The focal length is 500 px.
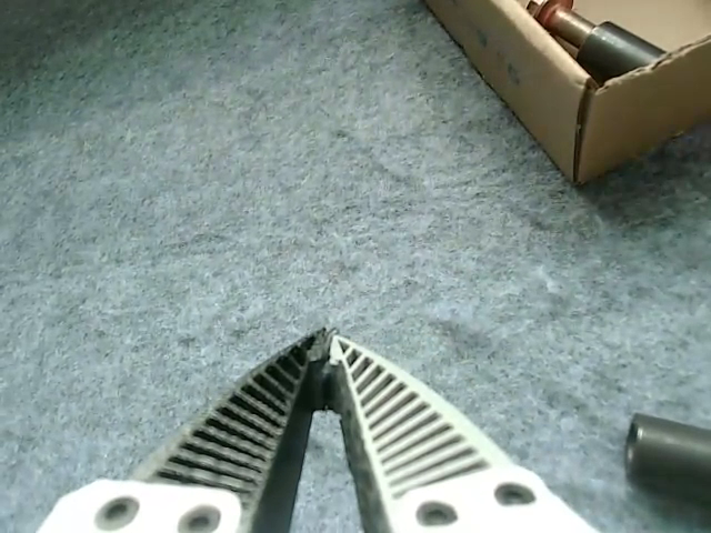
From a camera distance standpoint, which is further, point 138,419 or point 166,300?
point 166,300

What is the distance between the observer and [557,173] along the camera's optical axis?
185 mm

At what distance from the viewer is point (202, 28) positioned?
0.301 metres

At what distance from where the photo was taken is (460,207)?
0.193m

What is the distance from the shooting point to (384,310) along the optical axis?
186 millimetres

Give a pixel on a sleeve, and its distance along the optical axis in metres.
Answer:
[669, 456], 0.127 metres

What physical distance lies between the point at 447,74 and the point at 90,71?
23.7 cm

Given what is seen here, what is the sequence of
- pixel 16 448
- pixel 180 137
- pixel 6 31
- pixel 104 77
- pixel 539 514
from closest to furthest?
pixel 539 514 → pixel 16 448 → pixel 180 137 → pixel 104 77 → pixel 6 31

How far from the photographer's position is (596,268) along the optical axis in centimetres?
16.7

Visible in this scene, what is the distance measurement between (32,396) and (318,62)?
20.7 cm

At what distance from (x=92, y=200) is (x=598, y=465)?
0.261m

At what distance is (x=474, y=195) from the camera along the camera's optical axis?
0.633ft

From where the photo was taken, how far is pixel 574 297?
16.5 centimetres

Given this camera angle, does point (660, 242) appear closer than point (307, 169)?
Yes

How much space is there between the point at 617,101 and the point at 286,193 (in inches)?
5.31

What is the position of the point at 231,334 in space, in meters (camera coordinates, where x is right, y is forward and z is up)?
(-0.050, 0.204, -0.028)

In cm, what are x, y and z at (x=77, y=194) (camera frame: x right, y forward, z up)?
(-15.2, 27.5, 3.9)

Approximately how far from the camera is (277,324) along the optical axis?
199 mm
